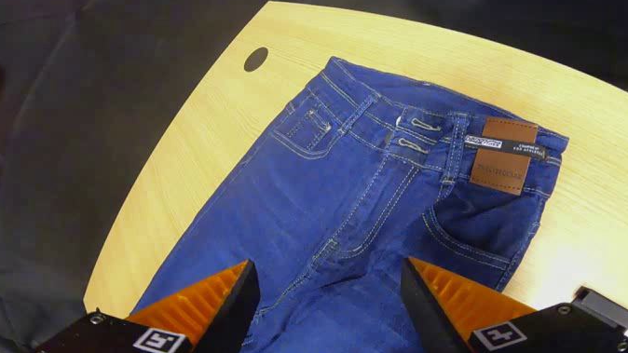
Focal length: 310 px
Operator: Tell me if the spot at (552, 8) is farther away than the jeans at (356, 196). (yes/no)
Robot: yes
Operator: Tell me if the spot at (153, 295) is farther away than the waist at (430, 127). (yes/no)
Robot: yes
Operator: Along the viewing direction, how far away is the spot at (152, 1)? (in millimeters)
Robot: ~350 mm
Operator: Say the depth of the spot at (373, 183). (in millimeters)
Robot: ~244 mm
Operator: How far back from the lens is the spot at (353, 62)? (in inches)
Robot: ~12.7 in
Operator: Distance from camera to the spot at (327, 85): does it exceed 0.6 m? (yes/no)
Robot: no
